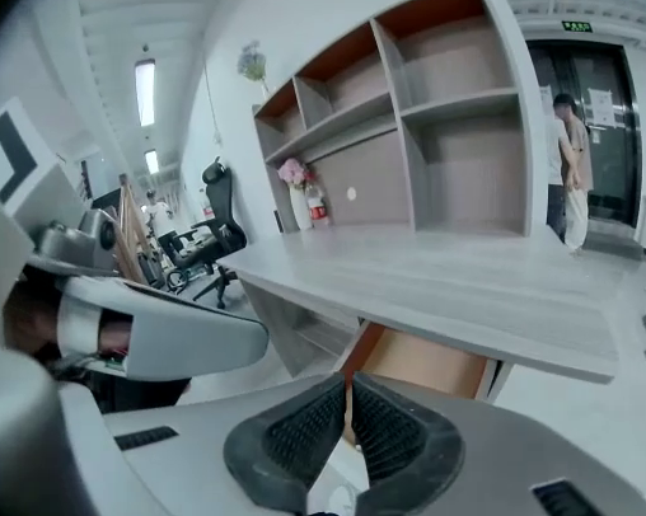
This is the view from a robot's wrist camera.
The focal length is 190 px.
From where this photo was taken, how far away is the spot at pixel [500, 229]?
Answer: Approximately 12.3 inches
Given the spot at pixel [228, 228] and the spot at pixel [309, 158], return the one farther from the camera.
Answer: The spot at pixel [228, 228]
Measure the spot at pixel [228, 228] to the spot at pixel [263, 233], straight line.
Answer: Approximately 14.0 inches
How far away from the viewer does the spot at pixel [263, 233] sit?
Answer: Approximately 58.6 inches
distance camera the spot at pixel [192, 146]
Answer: Approximately 86.7 inches
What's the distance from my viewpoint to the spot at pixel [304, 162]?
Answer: Approximately 31.2 inches
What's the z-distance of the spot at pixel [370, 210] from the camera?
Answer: Approximately 26.5 inches
